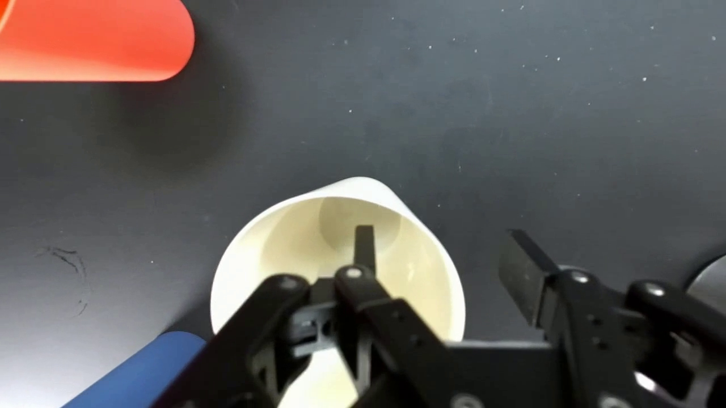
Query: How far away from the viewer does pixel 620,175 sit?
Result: Looks like 11.0 in.
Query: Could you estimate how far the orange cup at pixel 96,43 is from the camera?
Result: About 7.1 in.
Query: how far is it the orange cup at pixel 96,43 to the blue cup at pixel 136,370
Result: The distance is about 7.6 in.
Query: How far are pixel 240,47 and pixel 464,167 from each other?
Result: Approximately 6.7 in.
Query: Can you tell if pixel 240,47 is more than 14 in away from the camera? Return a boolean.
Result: false
